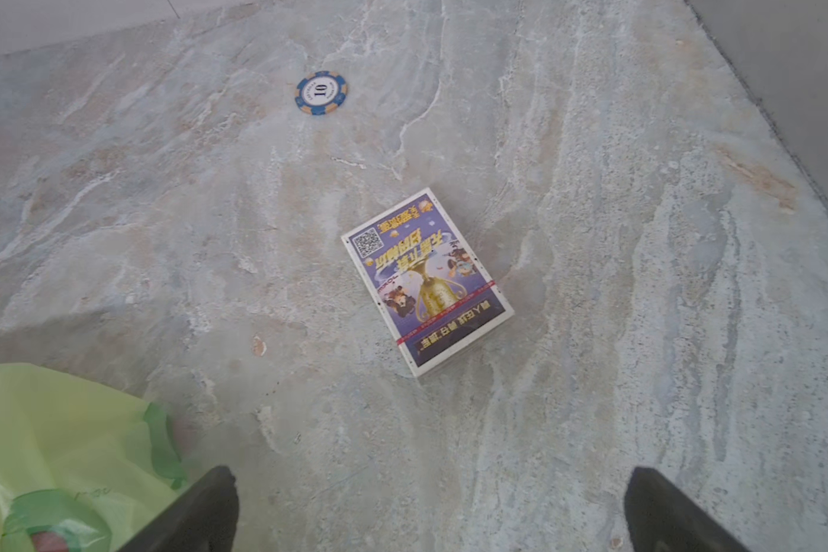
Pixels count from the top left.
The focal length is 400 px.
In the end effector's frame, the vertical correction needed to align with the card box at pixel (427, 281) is 2 centimetres down.
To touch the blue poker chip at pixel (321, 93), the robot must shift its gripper 9 centimetres to the left, 5 centimetres up and 27 centimetres forward.
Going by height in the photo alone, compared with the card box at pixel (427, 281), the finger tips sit lower.
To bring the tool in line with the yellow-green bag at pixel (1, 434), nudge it left.
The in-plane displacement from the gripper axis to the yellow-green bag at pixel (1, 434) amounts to 17 centimetres to the left and 4 centimetres down.
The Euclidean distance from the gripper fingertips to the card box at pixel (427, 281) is 13 centimetres.
